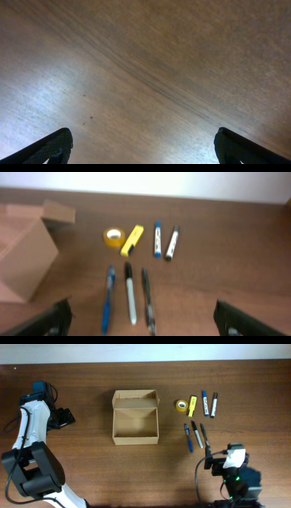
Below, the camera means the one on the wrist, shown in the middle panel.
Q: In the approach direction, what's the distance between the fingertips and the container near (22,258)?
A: 153 mm.
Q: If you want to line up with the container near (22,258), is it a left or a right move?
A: Left.
